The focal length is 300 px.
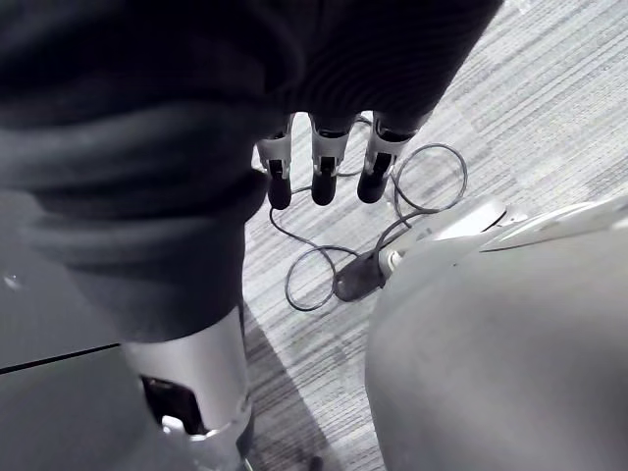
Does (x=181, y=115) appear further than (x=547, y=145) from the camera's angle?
No

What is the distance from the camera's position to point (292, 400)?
572 millimetres

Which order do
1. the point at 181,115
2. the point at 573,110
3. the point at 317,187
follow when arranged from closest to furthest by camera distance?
the point at 181,115, the point at 317,187, the point at 573,110

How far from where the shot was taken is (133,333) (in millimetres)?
65

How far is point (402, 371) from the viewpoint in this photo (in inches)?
4.43

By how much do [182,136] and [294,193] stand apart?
0.555 m

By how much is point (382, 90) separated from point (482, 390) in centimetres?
8.3

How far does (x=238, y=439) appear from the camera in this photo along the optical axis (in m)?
0.097

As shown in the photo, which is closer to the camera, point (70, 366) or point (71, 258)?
point (71, 258)

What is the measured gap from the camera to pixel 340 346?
0.556 meters

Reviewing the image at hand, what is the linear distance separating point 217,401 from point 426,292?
0.100m

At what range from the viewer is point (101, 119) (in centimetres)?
3.9

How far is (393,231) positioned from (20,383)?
518 mm

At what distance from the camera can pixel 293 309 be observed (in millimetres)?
580

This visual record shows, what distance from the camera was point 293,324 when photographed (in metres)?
0.579

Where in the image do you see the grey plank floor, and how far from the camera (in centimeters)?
(471, 118), 52.2 centimeters

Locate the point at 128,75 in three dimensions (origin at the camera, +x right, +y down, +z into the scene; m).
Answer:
(-0.022, -0.021, 0.036)

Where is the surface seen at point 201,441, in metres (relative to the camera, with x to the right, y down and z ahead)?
(-0.031, 0.057, 0.086)
